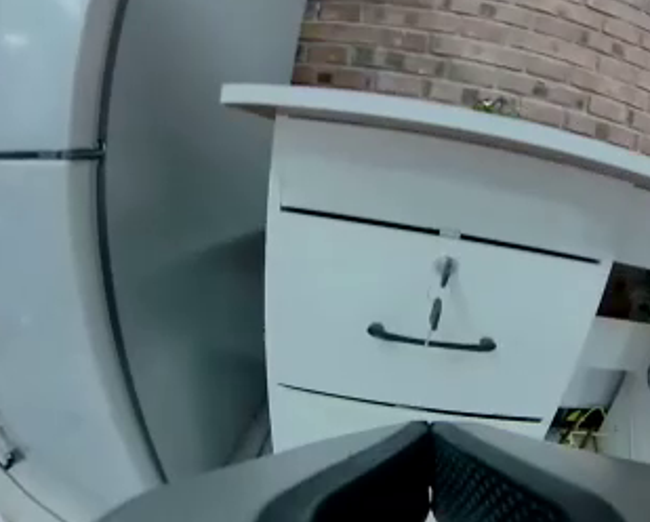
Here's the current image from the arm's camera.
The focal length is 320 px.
Give me the range from the camera to the drawer located at (438,302). [cm] Roughly is fine.
=> Somewhere near 24 cm.
I need to know: is the spot at pixel (413,207) nearer the camera than the spot at pixel (537,43) is?
=> yes
How far off is the spot at pixel (259,205) from the drawer located at (438,302) (cm)? Roughly is fine.
=> 59 cm or so.
Could you estimate how far the spot at pixel (259,205) is from the camera (cm)? Roughly is fine.
=> It's 76 cm away.
Could you estimate how far the spot at pixel (322,413) is from the camera (cm)? Roughly is fine.
=> Its depth is about 32 cm.
